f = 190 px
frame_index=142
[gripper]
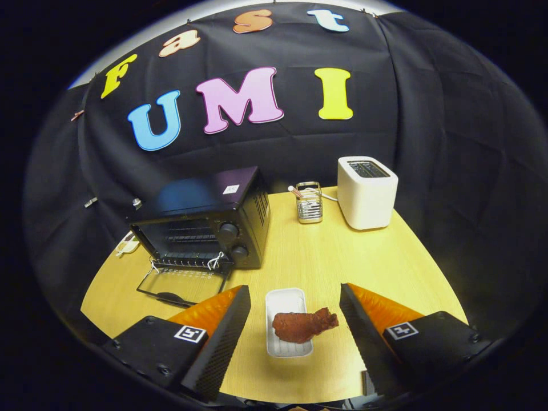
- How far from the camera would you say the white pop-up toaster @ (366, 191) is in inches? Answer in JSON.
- {"result_in": 15}
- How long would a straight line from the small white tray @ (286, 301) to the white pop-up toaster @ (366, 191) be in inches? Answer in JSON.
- {"result_in": 13}
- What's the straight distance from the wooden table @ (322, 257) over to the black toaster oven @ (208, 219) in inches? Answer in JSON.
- {"result_in": 11}
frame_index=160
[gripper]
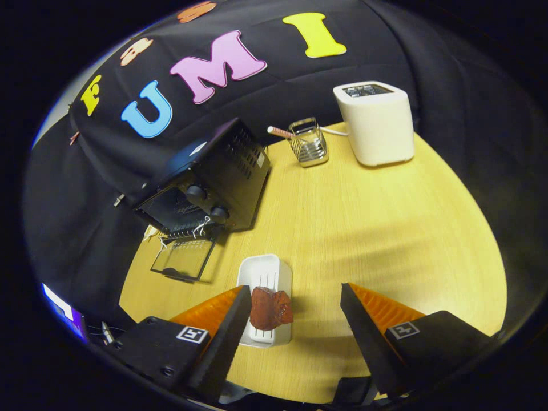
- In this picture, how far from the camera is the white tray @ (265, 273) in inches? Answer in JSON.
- {"result_in": 10}
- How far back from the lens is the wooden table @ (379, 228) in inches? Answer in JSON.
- {"result_in": 9}
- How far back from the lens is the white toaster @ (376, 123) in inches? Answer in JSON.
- {"result_in": 10}
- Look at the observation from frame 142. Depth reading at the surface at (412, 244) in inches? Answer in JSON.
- {"result_in": 14}
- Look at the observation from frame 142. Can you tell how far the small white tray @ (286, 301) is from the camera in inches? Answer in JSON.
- {"result_in": 12}
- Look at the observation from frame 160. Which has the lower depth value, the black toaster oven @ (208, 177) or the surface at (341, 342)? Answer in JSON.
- {"result": "surface at (341, 342)"}
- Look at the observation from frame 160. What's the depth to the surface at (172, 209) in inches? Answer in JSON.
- {"result_in": 21}
